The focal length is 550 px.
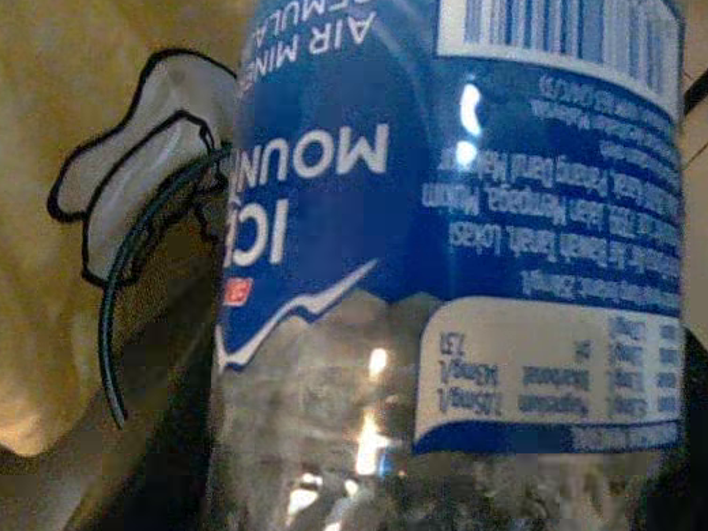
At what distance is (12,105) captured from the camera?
0.243 m

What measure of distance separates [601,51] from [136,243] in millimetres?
372

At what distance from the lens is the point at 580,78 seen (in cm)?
5.9

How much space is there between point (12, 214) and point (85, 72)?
76mm

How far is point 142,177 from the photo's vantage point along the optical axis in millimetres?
360

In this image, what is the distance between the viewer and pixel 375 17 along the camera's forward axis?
2.38 inches

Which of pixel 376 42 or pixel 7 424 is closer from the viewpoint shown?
pixel 376 42

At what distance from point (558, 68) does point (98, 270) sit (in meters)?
0.365

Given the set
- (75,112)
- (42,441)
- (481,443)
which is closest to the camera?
(481,443)

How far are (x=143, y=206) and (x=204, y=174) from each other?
0.171ft

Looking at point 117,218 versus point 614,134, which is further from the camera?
point 117,218

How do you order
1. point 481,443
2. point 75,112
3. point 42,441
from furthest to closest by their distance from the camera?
point 42,441 > point 75,112 > point 481,443

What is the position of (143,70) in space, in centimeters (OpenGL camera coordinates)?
(-11.8, 11.0, -32.0)

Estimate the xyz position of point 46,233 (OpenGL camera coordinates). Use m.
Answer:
(-0.162, 0.017, -0.306)

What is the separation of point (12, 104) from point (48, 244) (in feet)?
0.298

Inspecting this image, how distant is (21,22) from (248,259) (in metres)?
0.228

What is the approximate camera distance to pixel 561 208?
58 millimetres

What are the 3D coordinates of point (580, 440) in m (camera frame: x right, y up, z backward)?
(0.023, -0.018, -0.056)

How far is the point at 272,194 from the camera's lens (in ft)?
0.210

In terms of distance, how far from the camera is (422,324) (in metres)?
0.057

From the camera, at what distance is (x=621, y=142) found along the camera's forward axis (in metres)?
0.061

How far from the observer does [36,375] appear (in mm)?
321

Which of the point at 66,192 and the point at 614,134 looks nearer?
the point at 614,134
